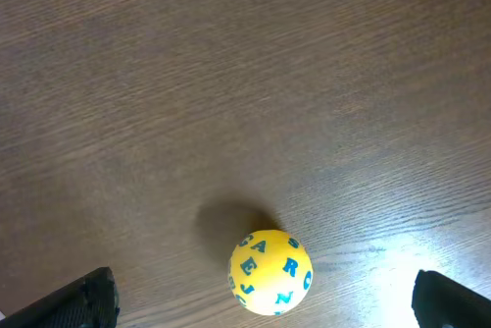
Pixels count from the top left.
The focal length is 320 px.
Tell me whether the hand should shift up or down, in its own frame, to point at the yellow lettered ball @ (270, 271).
down

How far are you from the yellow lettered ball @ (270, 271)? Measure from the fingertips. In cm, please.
13.8 centimeters

